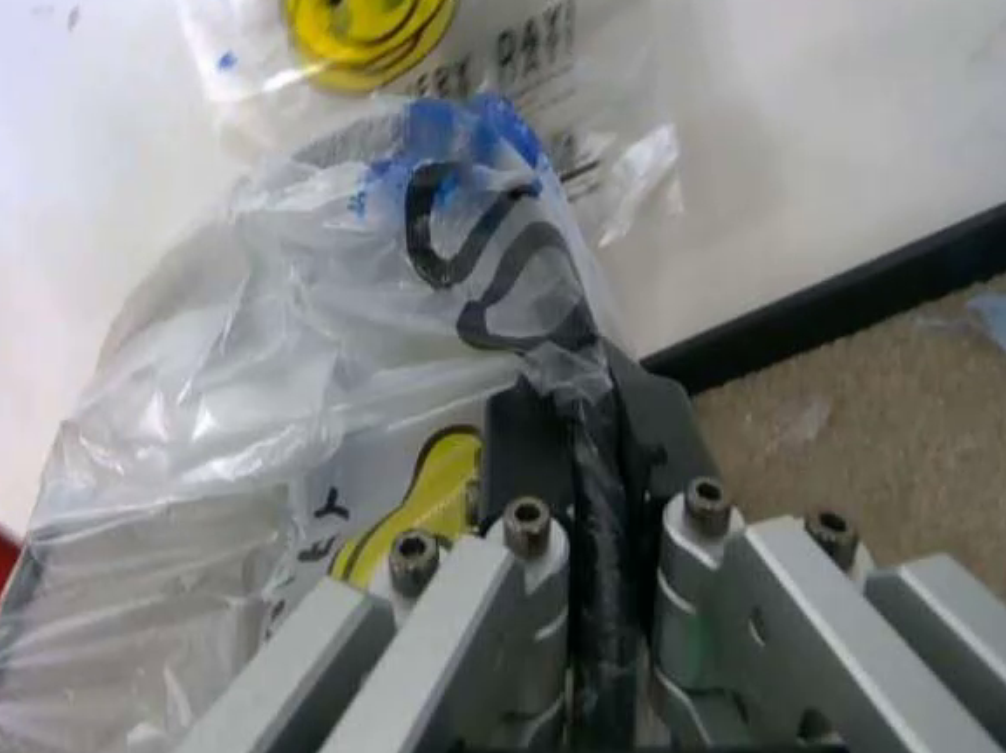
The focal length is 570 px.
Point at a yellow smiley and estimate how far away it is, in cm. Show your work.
Pixel: (368, 7)
Edge pixels: (286, 19), (450, 19)
Size in pixels = 450 - 286 = 164 px
Real size ≈ 9.7 cm
Distance = focal length × real size / size in pixels = 570 × 9.7 / 164 = 33.7 cm
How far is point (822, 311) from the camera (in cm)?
48.0
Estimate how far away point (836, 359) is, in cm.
48.6
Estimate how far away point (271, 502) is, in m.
0.16
